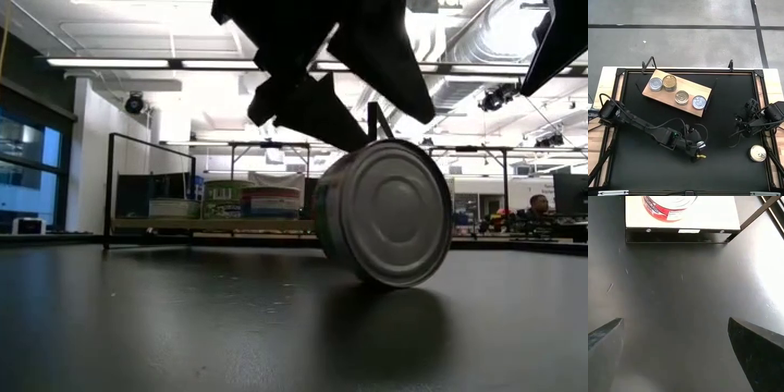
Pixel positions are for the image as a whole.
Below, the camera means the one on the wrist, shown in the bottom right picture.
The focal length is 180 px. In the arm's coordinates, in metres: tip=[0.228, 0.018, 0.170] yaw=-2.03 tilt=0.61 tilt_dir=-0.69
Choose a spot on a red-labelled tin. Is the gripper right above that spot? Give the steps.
Red-labelled tin: pixel (669, 204)
Where the gripper would land: (650, 331)
Error right in the image ≈ 0.017 m
Error up in the image ≈ 0.184 m
Image right, in the arm's axes = (cos(yaw), sin(yaw)) = (cos(-2.03), sin(-2.03)) = (-0.443, -0.896)
Image up, in the arm's axes = (-sin(yaw), cos(yaw)) = (0.896, -0.443)
Move = error right × image right + error up × image up = 0.017 × (-0.443, -0.896) + 0.184 × (0.896, -0.443) = (0.157, -0.097) m
New position = tip + move = (0.228, 0.018) + (0.157, -0.097) = (0.385, -0.079) m
Length of the move = √(0.157² + (-0.097)²) = 0.185 m
Lined up (within 0.02 m)? 0.185 ≥ 0.02, so no
